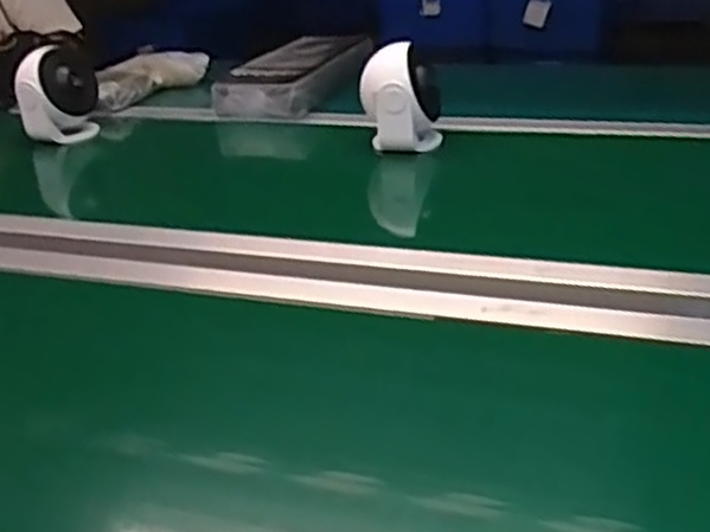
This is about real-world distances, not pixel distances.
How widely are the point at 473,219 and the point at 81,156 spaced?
584mm

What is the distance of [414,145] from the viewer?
1075 mm

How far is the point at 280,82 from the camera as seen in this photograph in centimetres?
123.3

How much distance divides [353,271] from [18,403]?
40.1 cm

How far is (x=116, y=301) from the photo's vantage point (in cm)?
92.9

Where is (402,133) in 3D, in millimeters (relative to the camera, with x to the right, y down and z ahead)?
(60, -167, 1063)

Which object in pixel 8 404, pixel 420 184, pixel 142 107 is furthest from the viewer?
pixel 142 107

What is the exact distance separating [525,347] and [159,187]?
0.690 meters

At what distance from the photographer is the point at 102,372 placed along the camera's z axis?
3.101 ft

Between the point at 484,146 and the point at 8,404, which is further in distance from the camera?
the point at 484,146

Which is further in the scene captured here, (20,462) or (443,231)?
(443,231)

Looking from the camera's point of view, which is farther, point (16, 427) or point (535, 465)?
point (535, 465)

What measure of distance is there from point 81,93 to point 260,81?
252 mm

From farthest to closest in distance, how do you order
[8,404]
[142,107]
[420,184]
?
[142,107] > [420,184] > [8,404]

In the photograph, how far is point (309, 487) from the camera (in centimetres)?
51.9

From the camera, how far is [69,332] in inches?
36.13

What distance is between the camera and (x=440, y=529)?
479 millimetres

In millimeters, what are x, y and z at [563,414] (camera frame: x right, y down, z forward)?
(288, 205, 1161)

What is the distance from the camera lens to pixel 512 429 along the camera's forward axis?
1.146 metres

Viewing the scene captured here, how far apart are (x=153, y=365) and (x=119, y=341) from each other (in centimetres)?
5.2

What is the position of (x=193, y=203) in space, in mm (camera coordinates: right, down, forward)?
(-290, -113, 1522)

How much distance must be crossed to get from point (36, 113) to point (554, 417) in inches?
32.53

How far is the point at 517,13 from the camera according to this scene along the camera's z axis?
272.9cm
